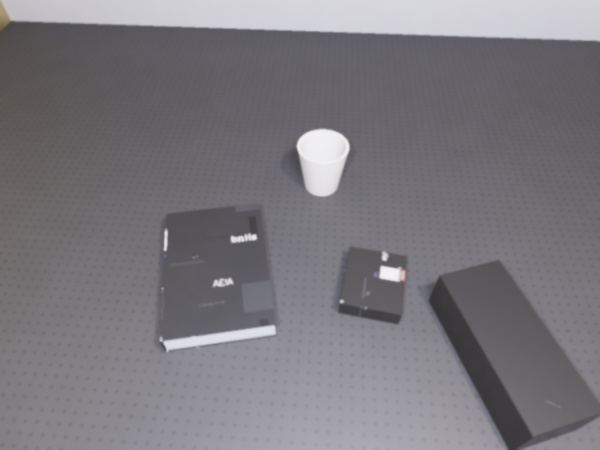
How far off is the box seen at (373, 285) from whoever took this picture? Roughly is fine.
~0.54 meters

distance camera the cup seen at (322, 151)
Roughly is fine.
~0.67 meters

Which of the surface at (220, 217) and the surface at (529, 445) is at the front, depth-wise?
the surface at (529, 445)

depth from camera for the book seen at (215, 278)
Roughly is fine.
~0.54 meters

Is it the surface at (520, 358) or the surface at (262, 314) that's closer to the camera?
the surface at (520, 358)

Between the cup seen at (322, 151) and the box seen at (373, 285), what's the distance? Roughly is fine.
~0.23 meters

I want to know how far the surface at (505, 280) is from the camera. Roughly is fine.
~0.50 meters

